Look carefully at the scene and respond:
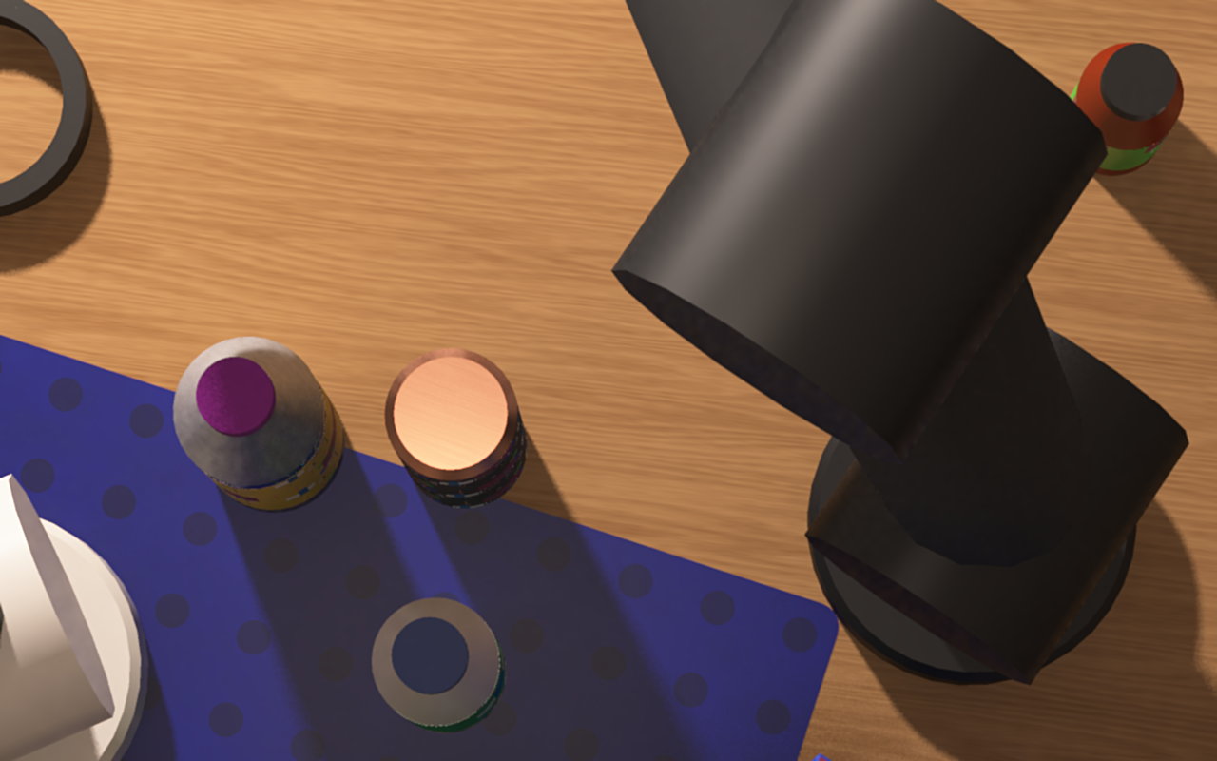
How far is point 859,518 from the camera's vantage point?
166.6 cm

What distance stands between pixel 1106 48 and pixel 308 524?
393 millimetres

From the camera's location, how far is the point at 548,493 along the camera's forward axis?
1867mm

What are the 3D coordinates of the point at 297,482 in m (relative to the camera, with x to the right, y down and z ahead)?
(-0.127, 0.042, 1.784)

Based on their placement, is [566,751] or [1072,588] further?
[566,751]

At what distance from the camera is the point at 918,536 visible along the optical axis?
5.342 feet

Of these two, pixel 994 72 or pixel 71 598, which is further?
pixel 71 598

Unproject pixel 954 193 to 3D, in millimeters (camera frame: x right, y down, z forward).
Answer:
(101, -54, 1273)

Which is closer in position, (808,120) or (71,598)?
(808,120)

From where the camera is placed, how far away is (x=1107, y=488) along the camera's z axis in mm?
1662

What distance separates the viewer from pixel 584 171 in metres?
1.883

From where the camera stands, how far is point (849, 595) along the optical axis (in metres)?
1.825

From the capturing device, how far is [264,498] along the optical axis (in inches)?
70.97

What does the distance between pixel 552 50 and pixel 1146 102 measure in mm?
270

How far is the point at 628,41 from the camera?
189.0 centimetres

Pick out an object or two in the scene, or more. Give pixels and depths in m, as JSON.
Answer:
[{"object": "can", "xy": [456, 427], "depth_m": 1.736}]

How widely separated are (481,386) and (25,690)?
0.719 feet

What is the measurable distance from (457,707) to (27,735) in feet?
0.582
